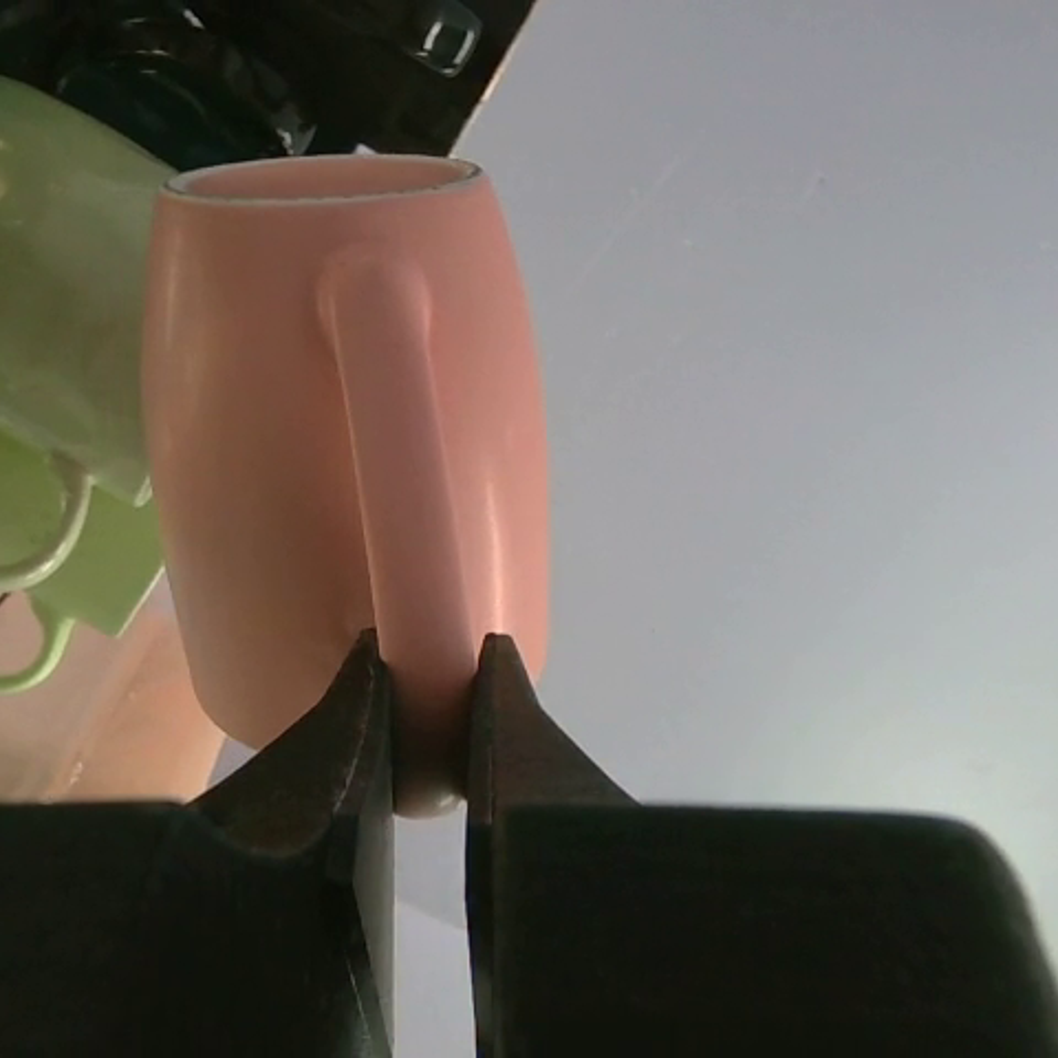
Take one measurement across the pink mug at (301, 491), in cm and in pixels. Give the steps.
True size ≈ 7.2 cm
Opposite edges: (156, 505), (545, 469)
Size in the image = sqrt((545 - 156)^2 + (505 - 469)^2) = 391 px
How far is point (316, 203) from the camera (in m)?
0.129
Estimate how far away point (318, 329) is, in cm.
13.2
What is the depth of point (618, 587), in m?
0.742
